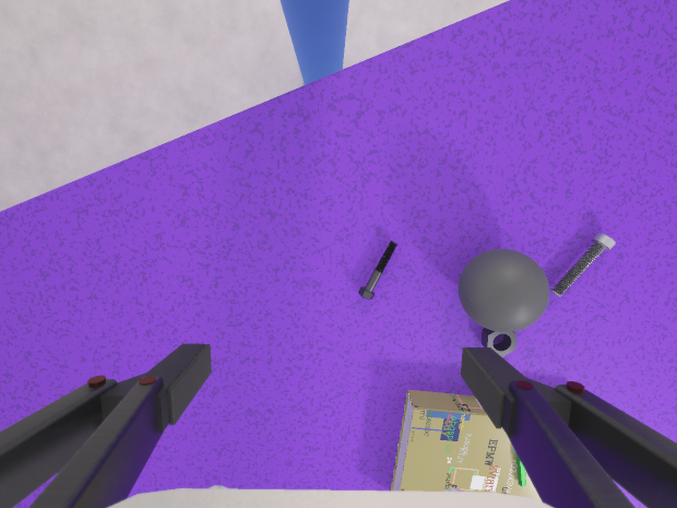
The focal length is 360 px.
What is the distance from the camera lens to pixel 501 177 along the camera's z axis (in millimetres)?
305

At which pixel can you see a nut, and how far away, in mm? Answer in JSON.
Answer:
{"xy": [502, 345], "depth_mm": 329}

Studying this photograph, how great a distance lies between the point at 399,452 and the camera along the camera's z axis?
1.169ft

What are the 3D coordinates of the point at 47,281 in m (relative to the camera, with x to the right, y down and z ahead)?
(-0.257, 0.024, 0.316)

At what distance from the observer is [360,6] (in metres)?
0.814

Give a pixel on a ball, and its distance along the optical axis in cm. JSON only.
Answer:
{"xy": [503, 290], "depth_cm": 25.9}

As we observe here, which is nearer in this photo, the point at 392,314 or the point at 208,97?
the point at 392,314

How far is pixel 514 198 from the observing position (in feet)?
1.011

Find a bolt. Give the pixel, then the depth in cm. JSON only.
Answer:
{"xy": [377, 272], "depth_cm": 30.9}

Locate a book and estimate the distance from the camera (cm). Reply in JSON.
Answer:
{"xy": [454, 448], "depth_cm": 32.5}

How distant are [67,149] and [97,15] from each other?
12.29 inches

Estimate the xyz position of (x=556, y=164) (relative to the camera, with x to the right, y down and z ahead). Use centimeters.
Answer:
(18.4, -7.6, 30.3)

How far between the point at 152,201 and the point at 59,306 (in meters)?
0.131

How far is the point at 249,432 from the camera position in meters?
0.350

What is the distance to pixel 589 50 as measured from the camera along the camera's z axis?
0.285 meters

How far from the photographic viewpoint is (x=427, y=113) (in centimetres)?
29.3

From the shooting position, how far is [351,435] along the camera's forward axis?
35.3cm

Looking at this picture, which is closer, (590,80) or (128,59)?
(590,80)

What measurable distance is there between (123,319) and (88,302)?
0.034m

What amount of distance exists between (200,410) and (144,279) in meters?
0.136

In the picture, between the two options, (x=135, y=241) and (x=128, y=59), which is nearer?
(x=135, y=241)
